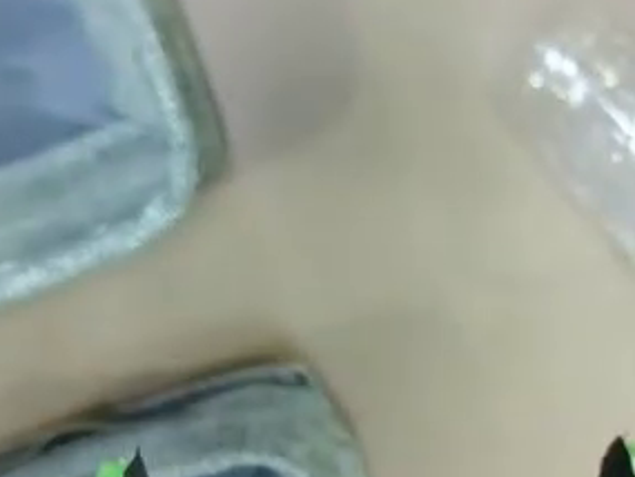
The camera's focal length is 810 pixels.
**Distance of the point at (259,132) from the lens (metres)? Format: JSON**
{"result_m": 0.335}

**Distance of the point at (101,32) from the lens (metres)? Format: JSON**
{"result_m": 0.313}

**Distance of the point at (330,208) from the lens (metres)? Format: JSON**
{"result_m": 0.344}

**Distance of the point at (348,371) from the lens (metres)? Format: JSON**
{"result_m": 0.361}

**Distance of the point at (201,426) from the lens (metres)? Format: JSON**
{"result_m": 0.304}

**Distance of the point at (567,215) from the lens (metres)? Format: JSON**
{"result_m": 0.350}

